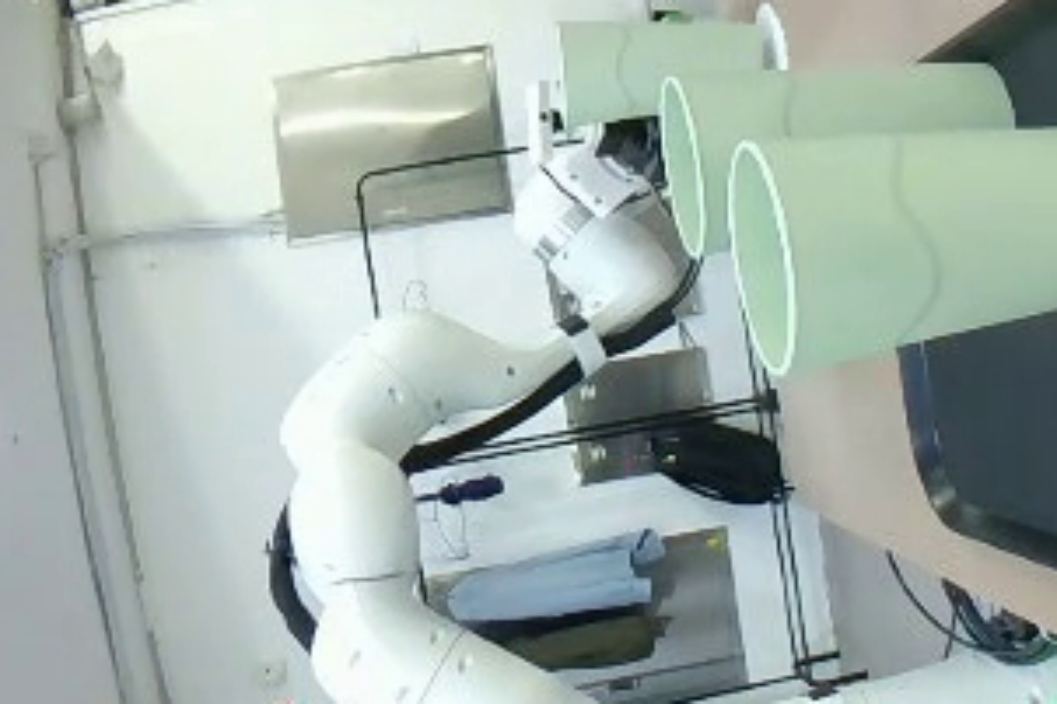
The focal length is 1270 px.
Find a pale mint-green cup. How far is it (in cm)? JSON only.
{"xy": [876, 246], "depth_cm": 42.2}
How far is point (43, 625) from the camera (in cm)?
342.3
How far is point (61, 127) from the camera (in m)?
4.050
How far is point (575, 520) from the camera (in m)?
4.326
